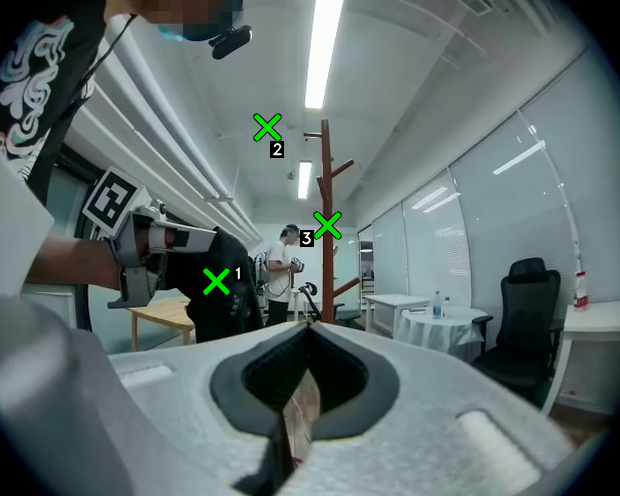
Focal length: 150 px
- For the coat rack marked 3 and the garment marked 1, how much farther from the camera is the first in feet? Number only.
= 1.0
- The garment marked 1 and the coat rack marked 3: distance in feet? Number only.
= 1.2
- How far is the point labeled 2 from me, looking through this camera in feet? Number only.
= 6.8
